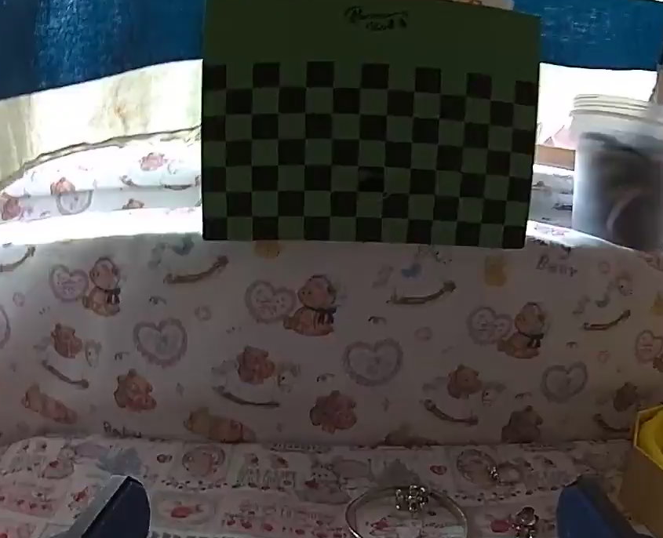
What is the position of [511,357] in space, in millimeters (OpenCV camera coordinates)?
(115, 54, 288)

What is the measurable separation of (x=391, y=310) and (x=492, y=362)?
0.247 ft

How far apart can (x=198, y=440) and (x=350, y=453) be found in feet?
0.337

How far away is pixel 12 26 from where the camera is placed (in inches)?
7.50

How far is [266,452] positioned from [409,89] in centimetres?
22.9

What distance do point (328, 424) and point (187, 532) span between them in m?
0.120

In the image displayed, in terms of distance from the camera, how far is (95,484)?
0.796 ft

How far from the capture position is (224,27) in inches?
8.57

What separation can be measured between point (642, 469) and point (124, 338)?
0.329 m

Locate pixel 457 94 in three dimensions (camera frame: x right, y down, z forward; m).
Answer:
(0.062, -0.090, 0.228)

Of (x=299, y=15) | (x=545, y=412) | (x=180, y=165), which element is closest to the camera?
(x=299, y=15)

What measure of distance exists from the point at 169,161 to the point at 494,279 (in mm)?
263

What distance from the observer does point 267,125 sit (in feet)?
0.764

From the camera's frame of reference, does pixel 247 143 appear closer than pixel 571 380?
Yes

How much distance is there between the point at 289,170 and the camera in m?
0.239

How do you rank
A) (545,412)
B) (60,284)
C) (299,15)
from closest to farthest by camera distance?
(299,15) < (60,284) < (545,412)

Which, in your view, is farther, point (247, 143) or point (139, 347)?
point (139, 347)

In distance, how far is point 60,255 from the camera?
27.2 centimetres

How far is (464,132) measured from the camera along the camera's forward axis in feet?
0.767

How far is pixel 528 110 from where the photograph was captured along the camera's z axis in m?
0.230

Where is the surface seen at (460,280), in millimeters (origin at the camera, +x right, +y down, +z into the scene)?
(76, 6, 276)

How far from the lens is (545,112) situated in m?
0.341

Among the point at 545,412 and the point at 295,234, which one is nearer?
the point at 295,234
